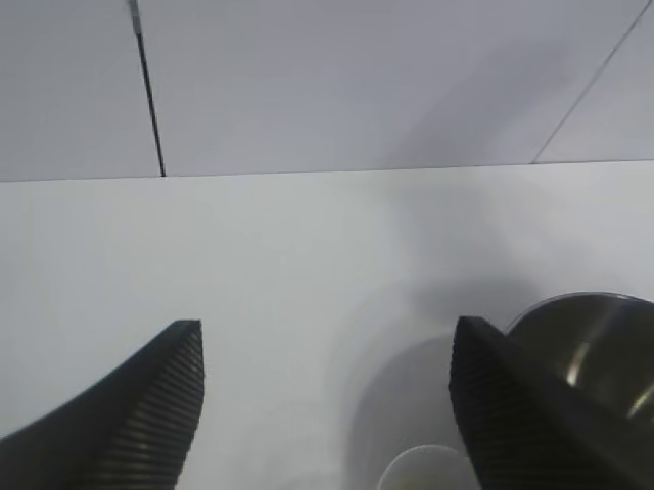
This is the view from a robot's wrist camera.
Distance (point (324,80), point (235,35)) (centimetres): 7.9
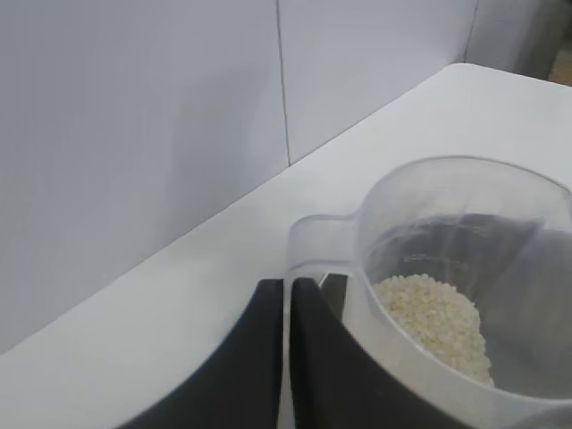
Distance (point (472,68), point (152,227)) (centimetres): 56.4
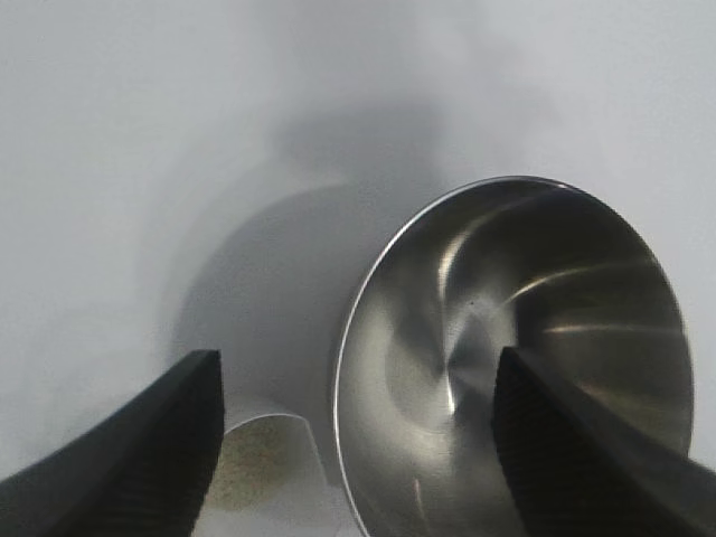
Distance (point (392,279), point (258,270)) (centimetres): 7.9
